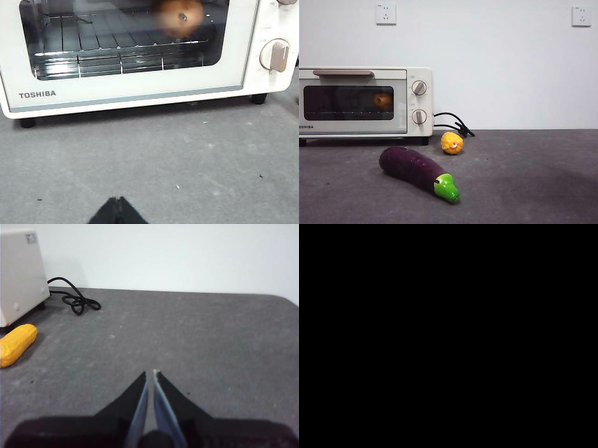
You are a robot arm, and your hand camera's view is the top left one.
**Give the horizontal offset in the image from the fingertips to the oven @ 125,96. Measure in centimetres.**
0.9 centimeters to the right

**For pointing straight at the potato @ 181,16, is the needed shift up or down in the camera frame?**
up

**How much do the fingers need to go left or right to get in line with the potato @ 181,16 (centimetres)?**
6.9 centimeters to the right

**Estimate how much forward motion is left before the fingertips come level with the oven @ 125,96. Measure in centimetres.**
27.8 centimeters

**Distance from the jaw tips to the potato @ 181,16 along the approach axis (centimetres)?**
26.8 centimeters

